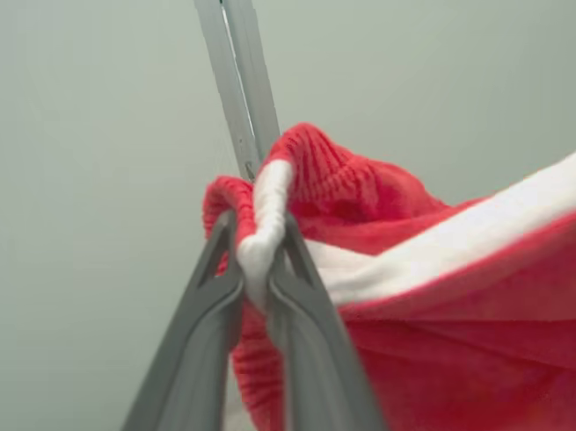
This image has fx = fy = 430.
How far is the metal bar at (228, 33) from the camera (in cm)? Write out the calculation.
Actual span ≈ 7.4 cm
Edge pixels: (205, 39), (257, 26)
Span in the image = √((257 - 205)² + (39 - 26)²) = 54 px
Depth = focal length · actual span / span in the image = 430 · 7.4 / 54 = 58.9 cm
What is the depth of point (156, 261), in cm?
63.2
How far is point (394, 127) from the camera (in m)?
0.692
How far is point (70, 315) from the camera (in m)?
0.617
